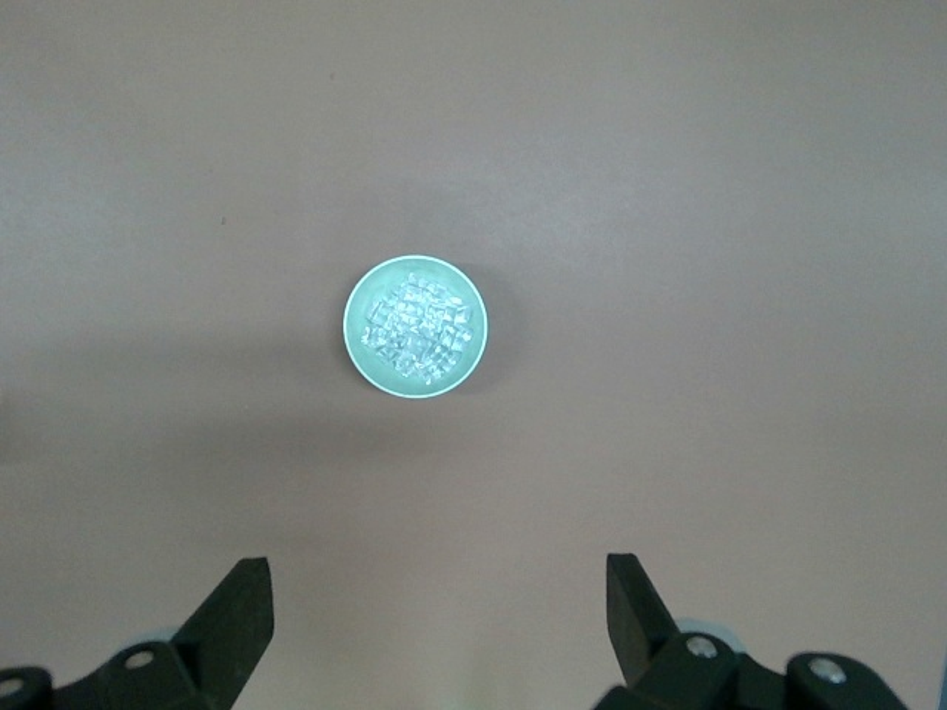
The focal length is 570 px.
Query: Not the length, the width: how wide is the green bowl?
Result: about 5.4 inches
